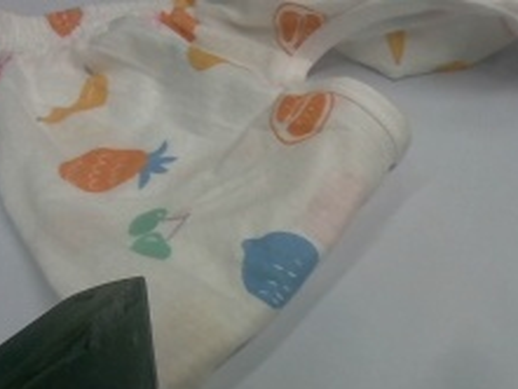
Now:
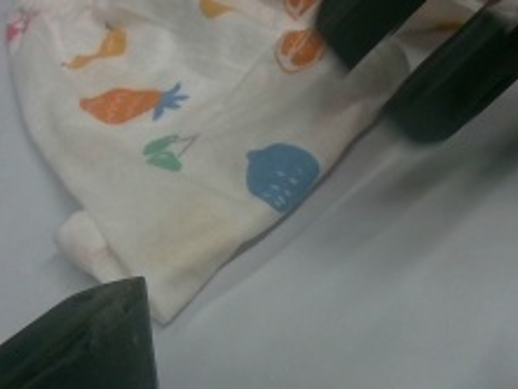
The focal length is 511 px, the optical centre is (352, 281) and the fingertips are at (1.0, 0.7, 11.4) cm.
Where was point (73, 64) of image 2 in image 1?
[50, 118]
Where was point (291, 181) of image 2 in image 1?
[290, 275]
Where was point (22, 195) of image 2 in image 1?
out of view
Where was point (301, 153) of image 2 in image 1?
[299, 241]
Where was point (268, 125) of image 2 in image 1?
[263, 205]
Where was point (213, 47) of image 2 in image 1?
[202, 102]
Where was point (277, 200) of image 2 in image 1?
[275, 297]
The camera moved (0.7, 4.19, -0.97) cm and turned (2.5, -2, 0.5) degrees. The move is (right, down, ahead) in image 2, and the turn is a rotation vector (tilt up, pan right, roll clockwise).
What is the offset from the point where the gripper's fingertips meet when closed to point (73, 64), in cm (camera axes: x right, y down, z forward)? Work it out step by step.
In image 1: (50, 118)
Lens distortion: small
Corrected for the turn = (50, 118) rotated by (-2.5, 2, -0.5) degrees = (76, 148)
Parallax in y = 148 - 64 = 84 px
Pixels from centre = 148 - 281 = -133 px
Depth = (focal length * move down - pixels from centre * move ahead) / parallax = (511 * 4.19 - (-133) * (-0.97)) / 84 = (2141.09 - 129.01) / 84 = 2012.08 / 84 = 24.0 cm
Right of the camera: about -13.3 cm
Down from the camera: about -10.3 cm
From the fingertips = (right, down, depth) - fingertips = (-13.3, -10.3, 24.0) - (1.0, 0.7, 11.4) = (-14.3, -11.0, 12.6) cm
Would closing now pinch that exact spot? no
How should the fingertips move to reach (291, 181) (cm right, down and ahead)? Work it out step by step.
In image 1: (290, 275)
Lens distortion: small
Corrected for the turn = (290, 275) rotated by (-2.5, 2, -0.5) degrees = (308, 298)
Parallax in y = 298 - 181 = 117 px
Pixels from centre = 298 - 281 = 17 px
Depth = (focal length * move down - pixels from centre * move ahead) / parallax = (511 * 4.19 - 17 * (-0.97)) / 117 = (2141.09 - (-16.49)) / 117 = 2157.58 / 117 = 18.4 cm
Right of the camera = (x - centre x) * depth / focal length = (291 - 352) * 18.4 / 511 = -2.2 cm
Down from the camera = (y - centre y) * depth / focal length = (181 - 281) * 18.4 / 511 = -3.6 cm
From the fingertips = (right, down, depth) - fingertips = (-2.2, -3.6, 18.4) - (1.0, 0.7, 11.4) = (-3.2, -4.3, 7.0) cm
Would closing now pinch that exact spot? no
